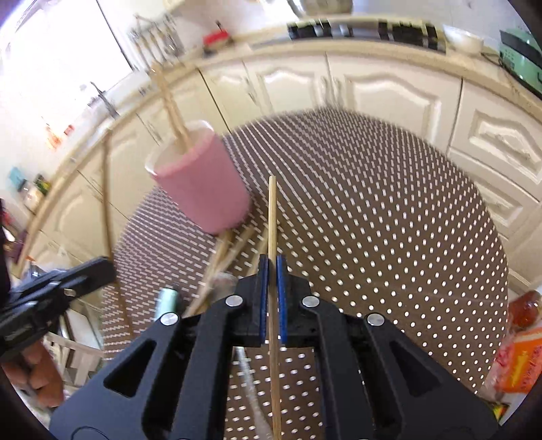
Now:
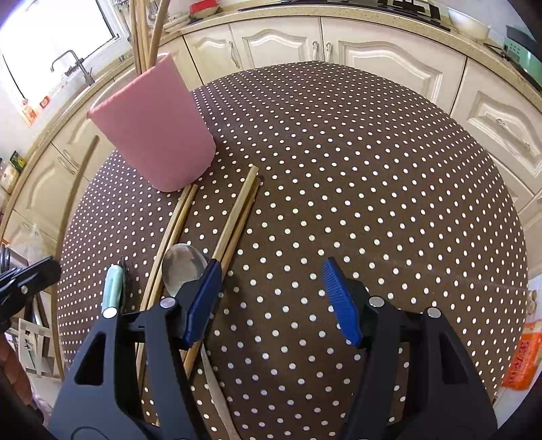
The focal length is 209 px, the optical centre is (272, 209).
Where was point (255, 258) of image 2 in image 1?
hidden
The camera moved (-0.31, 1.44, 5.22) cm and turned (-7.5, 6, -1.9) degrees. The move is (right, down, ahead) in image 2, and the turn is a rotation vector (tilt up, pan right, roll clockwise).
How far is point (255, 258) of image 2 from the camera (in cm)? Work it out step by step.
Same point in image 1: hidden, so can't triangulate
Depth ~ 16.6 cm
